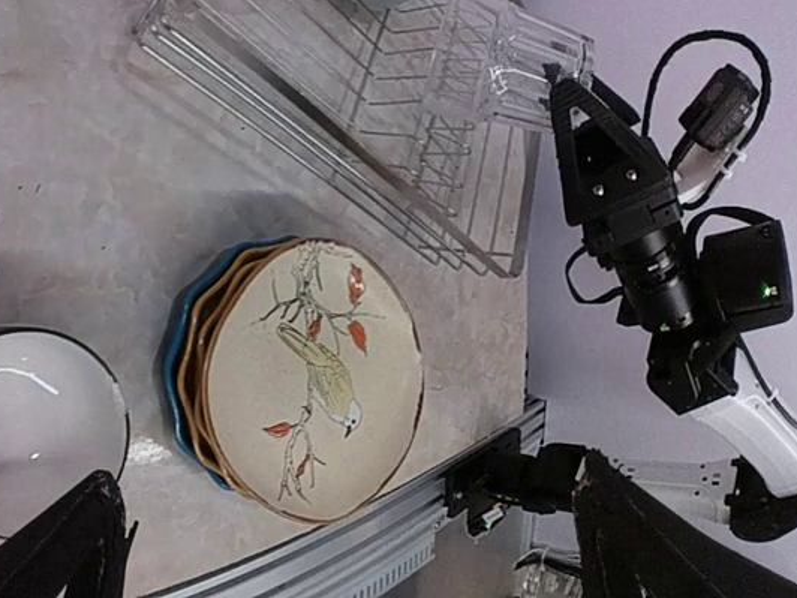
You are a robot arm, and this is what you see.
| gripper-closest of the blue plate at pixel <176, 336> and the rack at pixel <325, 74> | The blue plate. |
| fingers to the cream bird-print plate at pixel <315, 372> forward along the tool axis | 225 millimeters. |
| left/right shift for the cream bird-print plate at pixel <315, 372> | 19 millimeters to the left. |
